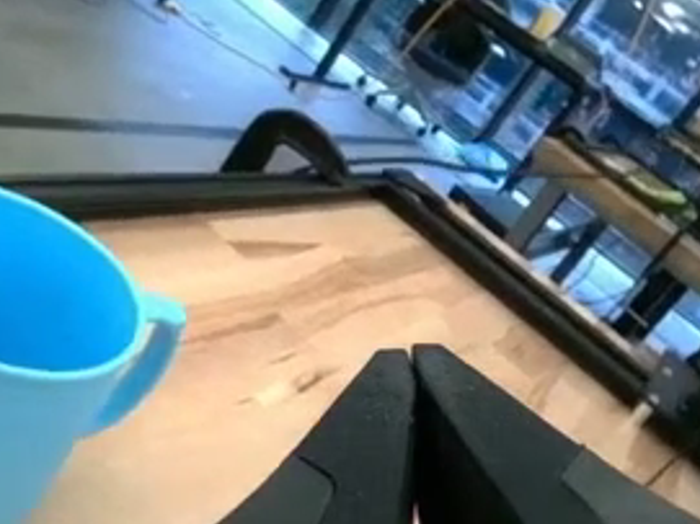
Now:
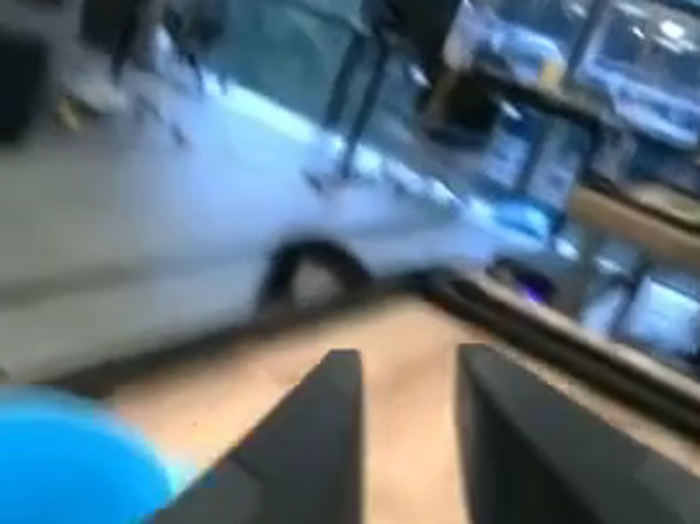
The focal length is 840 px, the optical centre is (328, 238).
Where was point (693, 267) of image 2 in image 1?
[643, 240]
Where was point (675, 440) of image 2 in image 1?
[599, 392]
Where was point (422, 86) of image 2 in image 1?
[417, 6]
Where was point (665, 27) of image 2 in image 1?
[666, 5]
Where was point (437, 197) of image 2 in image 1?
[407, 120]
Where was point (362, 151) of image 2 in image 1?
[343, 57]
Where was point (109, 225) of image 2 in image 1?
[75, 74]
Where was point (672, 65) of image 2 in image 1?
[663, 46]
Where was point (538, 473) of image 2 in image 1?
on the gripper
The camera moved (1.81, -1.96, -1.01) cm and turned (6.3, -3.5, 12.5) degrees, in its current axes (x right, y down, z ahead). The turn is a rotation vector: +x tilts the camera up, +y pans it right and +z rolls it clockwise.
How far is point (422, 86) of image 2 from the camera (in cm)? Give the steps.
In image 1: (417, 6)
Lens distortion: small
Corrected for the turn = (417, 6) rotated by (-6.3, 3.5, -12.5) degrees = (424, 82)
Disparity in y = 82 - 86 = -4 px, too small to triangulate
Depth ≈ 492.4 cm
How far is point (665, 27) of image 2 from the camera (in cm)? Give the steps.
In image 1: (666, 5)
Lens distortion: small
Corrected for the turn = (666, 5) rotated by (-6.3, 3.5, -12.5) degrees = (667, 25)
Disparity in x = 667 - 665 = 2 px, too small to triangulate
Depth ≈ 447.2 cm
